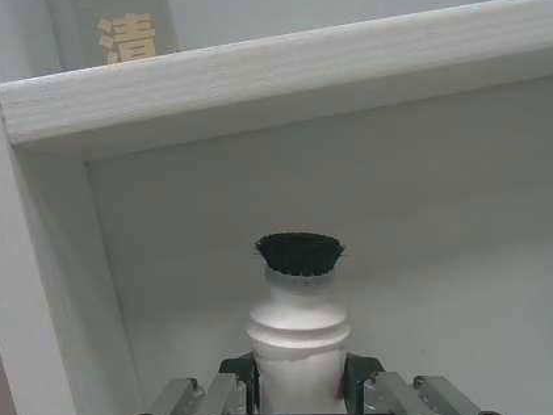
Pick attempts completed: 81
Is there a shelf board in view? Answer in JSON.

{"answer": "yes"}

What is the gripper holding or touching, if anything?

The gripper is holding a white object with a dark, bristly-looking top.

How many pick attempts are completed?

81 pick attempts

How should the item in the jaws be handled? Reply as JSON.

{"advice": "Keep a steady, gentle grip on its sides and avoid knocking it against the shelf."}

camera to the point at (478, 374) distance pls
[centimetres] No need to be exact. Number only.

26

